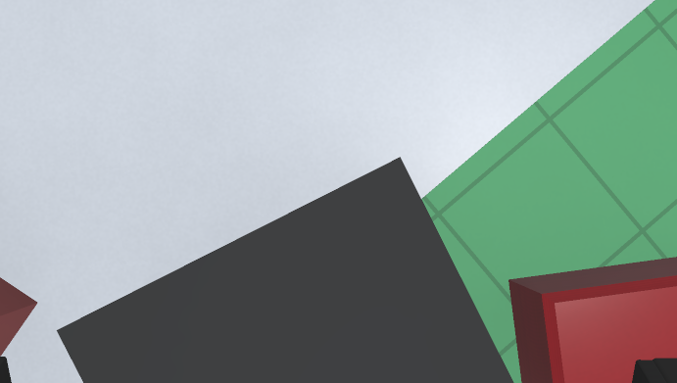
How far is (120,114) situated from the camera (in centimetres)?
14.0

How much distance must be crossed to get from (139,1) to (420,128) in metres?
0.06

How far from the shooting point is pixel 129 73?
14.0cm

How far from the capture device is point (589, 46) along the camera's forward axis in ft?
0.46

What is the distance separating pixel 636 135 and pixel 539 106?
0.02m

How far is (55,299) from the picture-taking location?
139 mm

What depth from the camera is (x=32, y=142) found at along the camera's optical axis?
0.14m

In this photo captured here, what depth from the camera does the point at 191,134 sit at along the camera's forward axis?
0.14 meters

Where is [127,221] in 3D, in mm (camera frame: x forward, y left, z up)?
(139, 39, -6)

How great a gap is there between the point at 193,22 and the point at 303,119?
0.03m

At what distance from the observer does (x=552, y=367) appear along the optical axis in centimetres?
11.7

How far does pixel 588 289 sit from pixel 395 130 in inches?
1.80

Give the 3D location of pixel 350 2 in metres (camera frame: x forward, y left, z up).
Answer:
(0.141, -0.002, 0.035)

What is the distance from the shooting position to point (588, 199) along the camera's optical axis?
0.462 ft

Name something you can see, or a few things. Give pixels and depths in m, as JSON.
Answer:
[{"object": "cube", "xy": [306, 332], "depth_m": 0.093}, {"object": "block", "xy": [630, 322], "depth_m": 0.116}]
